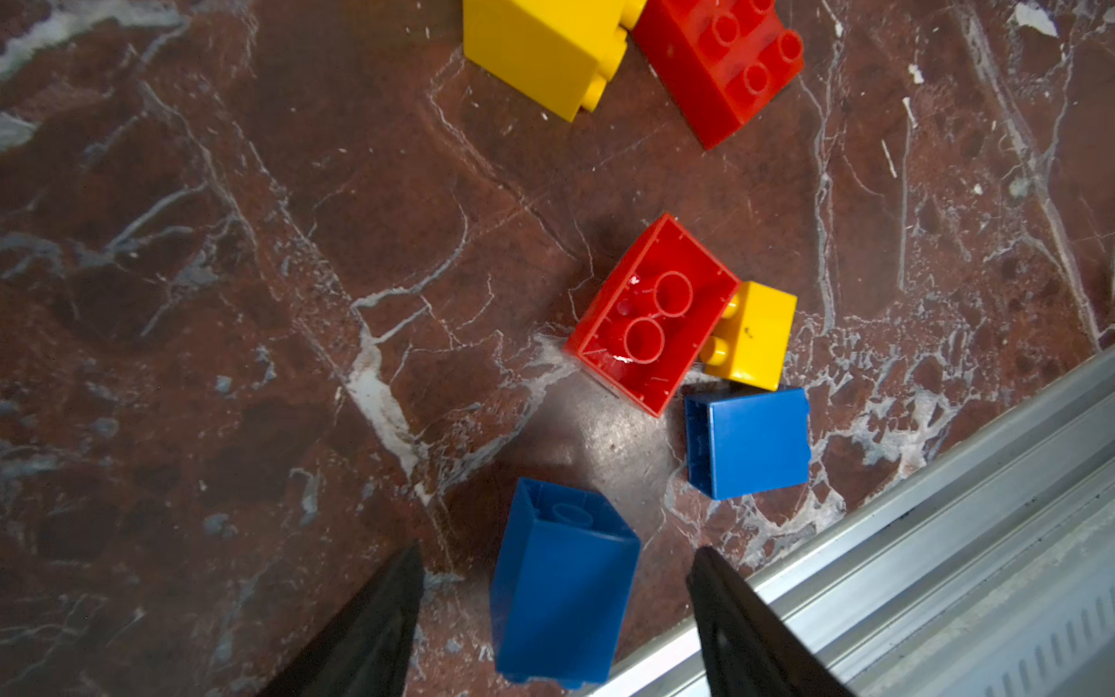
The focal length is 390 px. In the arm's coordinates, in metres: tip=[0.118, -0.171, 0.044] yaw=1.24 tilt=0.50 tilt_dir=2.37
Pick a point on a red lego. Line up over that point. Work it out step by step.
Red lego: pixel (652, 314)
Spot straight below the gripper: (544, 552)
Error right in the picture ≈ 0.036 m
Error up in the picture ≈ 0.060 m
Picture right, in the arm's axes = (cos(yaw), sin(yaw)) = (cos(1.24), sin(1.24)) = (0.325, 0.946)
Picture up, in the arm's axes = (-sin(yaw), cos(yaw)) = (-0.946, 0.325)
Move = error right * picture right + error up * picture up = 0.036 * (0.325, 0.946) + 0.060 * (-0.946, 0.325) = (-0.045, 0.054) m
Target = tip + move = (0.118, -0.171) + (-0.045, 0.054) = (0.073, -0.117) m
Length of the move = sqrt((-0.045)^2 + 0.054^2) = 0.070 m
Lined up to begin with (within 0.02 m)? 0.070 >= 0.02, so no
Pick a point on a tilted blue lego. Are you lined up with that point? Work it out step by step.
Tilted blue lego: pixel (561, 585)
Spot straight below the gripper: (544, 552)
Error right in the picture ≈ 0.005 m
Error up in the picture ≈ -0.008 m
Picture right, in the arm's axes = (cos(yaw), sin(yaw)) = (cos(1.24), sin(1.24)) = (0.325, 0.946)
Picture up, in the arm's axes = (-sin(yaw), cos(yaw)) = (-0.946, 0.325)
Move = error right * picture right + error up * picture up = 0.005 * (0.325, 0.946) + (-0.008) * (-0.946, 0.325) = (0.009, 0.002) m
Target = tip + move = (0.118, -0.171) + (0.009, 0.002) = (0.127, -0.169) m
Length of the move = sqrt(0.009^2 + 0.002^2) = 0.009 m
Lined up (within 0.02 m)? 0.009 < 0.02, so yes
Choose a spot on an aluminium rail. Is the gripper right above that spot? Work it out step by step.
Aluminium rail: pixel (905, 543)
Spot straight below the gripper: (544, 552)
Error right in the picture ≈ 0.165 m
Error up in the picture ≈ -0.030 m, after correcting for the viewing angle (in raw pixels, the point is above the landing spot)
Picture right, in the arm's axes = (cos(yaw), sin(yaw)) = (cos(1.24), sin(1.24)) = (0.325, 0.946)
Picture up, in the arm's axes = (-sin(yaw), cos(yaw)) = (-0.946, 0.325)
Move = error right * picture right + error up * picture up = 0.165 * (0.325, 0.946) + (-0.030) * (-0.946, 0.325) = (0.082, 0.146) m
Target = tip + move = (0.118, -0.171) + (0.082, 0.146) = (0.200, -0.025) m
Length of the move = sqrt(0.082^2 + 0.146^2) = 0.167 m
Lined up (within 0.02 m)? 0.167 >= 0.02, so no
